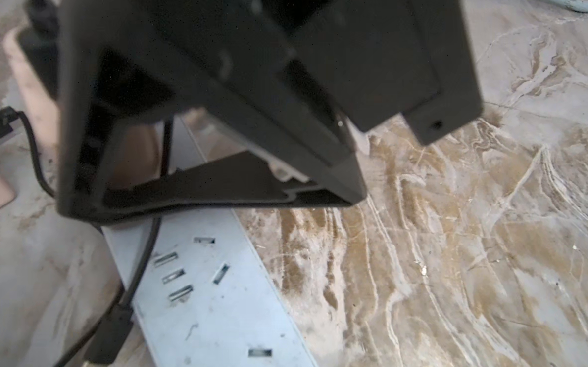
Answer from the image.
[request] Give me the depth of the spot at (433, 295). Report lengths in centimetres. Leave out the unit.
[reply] 14.9
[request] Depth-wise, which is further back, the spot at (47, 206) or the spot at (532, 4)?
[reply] spot at (532, 4)
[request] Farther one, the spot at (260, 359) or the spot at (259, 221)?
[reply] spot at (259, 221)
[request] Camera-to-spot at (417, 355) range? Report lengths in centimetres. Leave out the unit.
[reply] 13.3
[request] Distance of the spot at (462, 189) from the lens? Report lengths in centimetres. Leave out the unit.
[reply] 18.5
